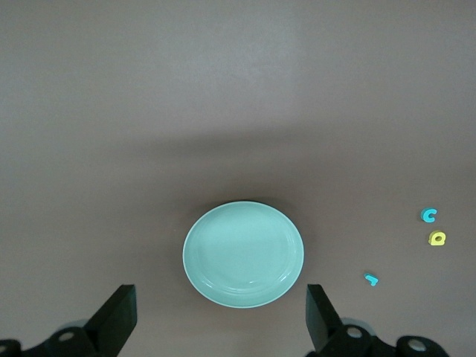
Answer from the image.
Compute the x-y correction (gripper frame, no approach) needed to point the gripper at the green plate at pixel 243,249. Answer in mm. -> Right 15 millimetres, down 81 millimetres.
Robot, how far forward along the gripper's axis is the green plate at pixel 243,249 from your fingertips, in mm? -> 319 millimetres.
